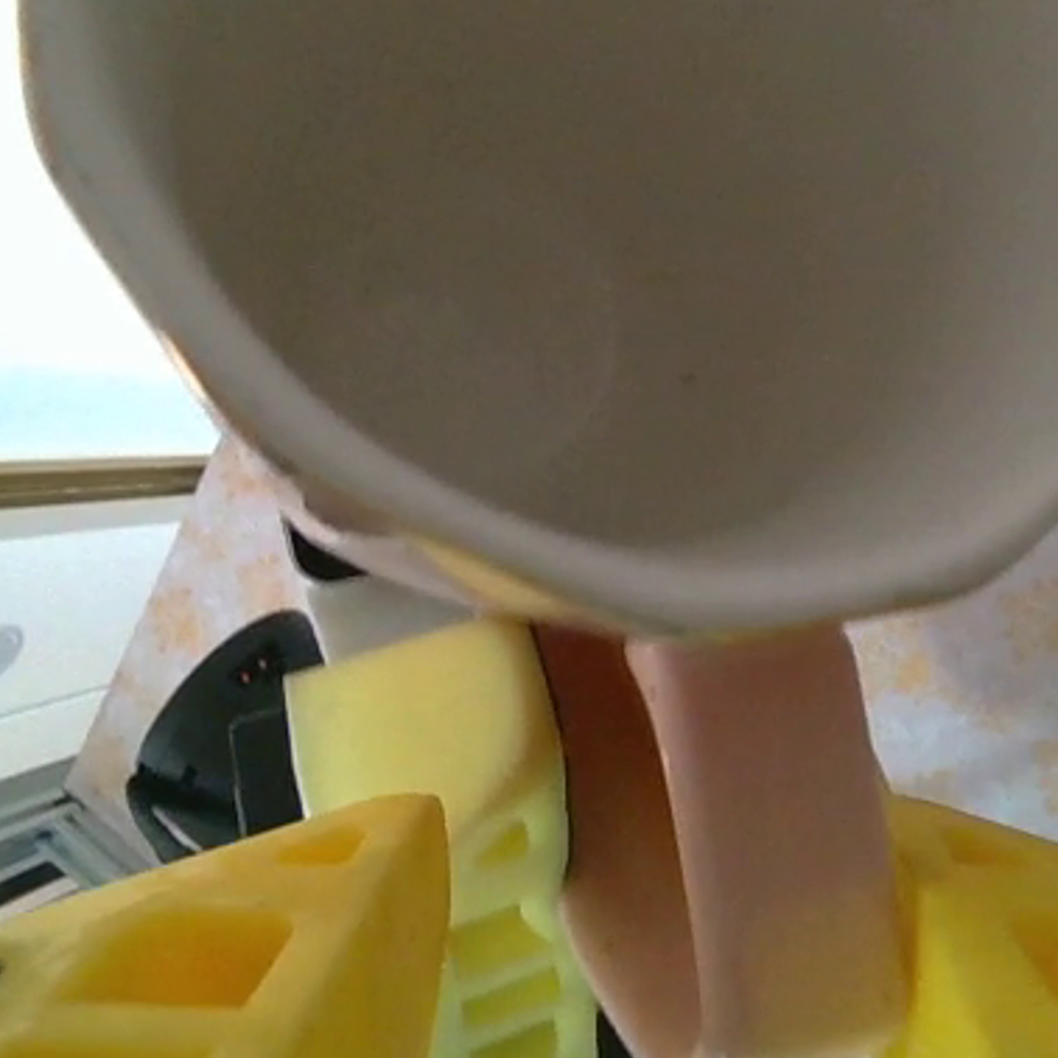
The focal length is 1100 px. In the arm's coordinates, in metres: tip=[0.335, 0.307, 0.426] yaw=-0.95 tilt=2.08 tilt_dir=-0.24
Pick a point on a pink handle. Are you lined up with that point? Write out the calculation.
Pink handle: pixel (723, 866)
Where the gripper would land if lowered vertically: (653, 844)
Offset right in the image ≈ -0.002 m
Offset up in the image ≈ -0.021 m
Image right, in the arm's axes = (cos(yaw), sin(yaw)) = (cos(-0.95), sin(-0.95)) = (0.582, -0.813)
Image up, in the arm's axes = (-sin(yaw), cos(yaw)) = (0.813, 0.582)
Move = offset right × image right + offset up × image up = -0.002 × (0.582, -0.813) + (-0.021) × (0.813, 0.582) = (-0.018, -0.011) m
Goal = tip + move = (0.335, 0.307) + (-0.018, -0.011) = (0.317, 0.296) m
Distance to move = √((-0.018)² + (-0.011)²) = 0.021 m
Lined up (within 0.02 m)? 0.021 ≥ 0.02, so no
